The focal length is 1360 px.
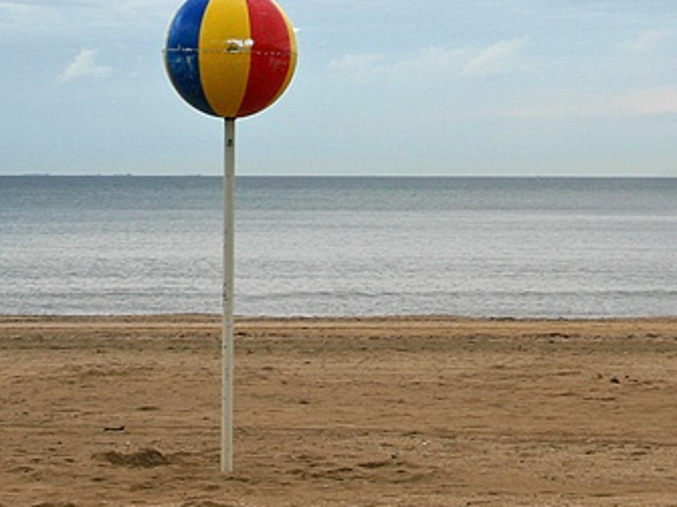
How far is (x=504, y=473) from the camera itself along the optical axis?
821 centimetres

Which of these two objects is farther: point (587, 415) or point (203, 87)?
point (587, 415)

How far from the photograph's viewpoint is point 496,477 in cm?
808

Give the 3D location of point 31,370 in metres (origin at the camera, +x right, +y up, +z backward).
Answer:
(-2.94, -1.12, -12.92)

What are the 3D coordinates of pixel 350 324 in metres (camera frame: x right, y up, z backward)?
(0.16, -0.96, -18.76)

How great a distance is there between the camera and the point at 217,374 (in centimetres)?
1261

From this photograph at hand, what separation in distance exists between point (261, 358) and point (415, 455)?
5457 mm

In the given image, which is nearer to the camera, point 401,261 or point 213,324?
point 213,324

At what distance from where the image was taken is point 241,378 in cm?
1232

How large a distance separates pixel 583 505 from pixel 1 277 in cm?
2745

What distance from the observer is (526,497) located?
7547mm

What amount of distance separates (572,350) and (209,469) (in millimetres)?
7637

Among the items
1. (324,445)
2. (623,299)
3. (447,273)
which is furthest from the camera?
(447,273)

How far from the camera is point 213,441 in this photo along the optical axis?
9209 mm

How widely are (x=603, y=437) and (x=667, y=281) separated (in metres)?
24.1

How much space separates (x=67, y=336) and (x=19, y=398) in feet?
18.0

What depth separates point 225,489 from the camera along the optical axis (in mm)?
7679

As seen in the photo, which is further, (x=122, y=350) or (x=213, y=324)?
(x=213, y=324)

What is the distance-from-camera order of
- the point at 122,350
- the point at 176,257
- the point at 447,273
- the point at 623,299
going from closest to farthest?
the point at 122,350 < the point at 623,299 < the point at 447,273 < the point at 176,257

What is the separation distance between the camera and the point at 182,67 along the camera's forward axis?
24.1 feet

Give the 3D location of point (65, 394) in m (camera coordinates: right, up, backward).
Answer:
(-2.26, -1.18, -11.24)

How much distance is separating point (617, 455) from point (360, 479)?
6.12ft

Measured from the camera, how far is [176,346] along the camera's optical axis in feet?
49.7
